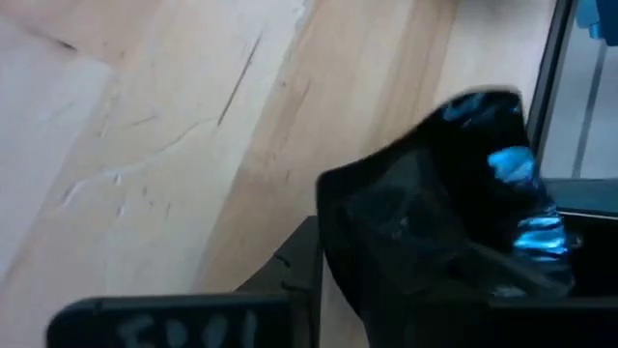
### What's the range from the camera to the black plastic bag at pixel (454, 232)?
12.4 cm

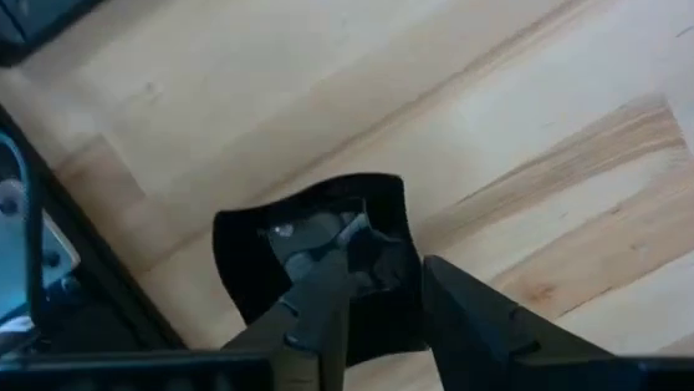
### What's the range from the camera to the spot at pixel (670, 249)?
20.4 cm

